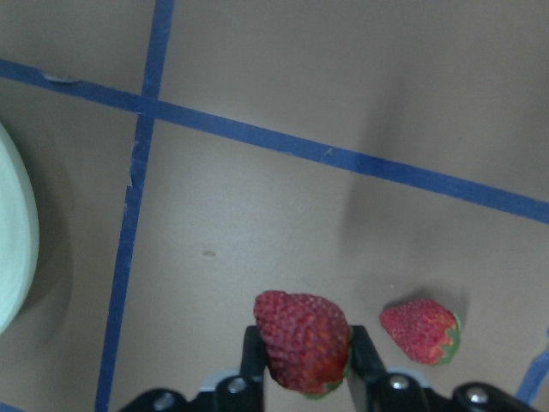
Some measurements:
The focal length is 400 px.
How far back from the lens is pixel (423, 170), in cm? 19.6
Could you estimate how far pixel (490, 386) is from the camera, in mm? 106
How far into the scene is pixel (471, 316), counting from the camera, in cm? 20.9
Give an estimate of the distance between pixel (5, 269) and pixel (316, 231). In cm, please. 18.6
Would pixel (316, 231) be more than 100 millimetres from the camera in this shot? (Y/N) Y
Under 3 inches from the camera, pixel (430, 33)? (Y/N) N
